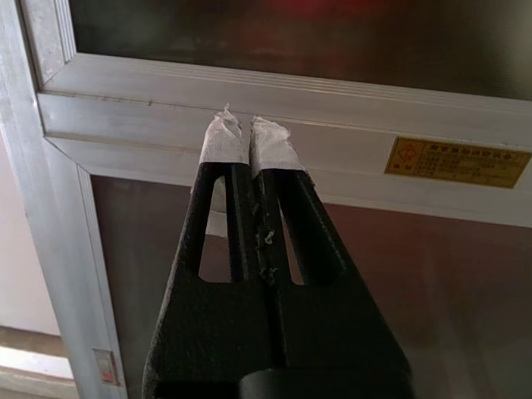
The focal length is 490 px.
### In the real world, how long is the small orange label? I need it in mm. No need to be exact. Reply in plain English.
Roughly 92 mm at its longest.

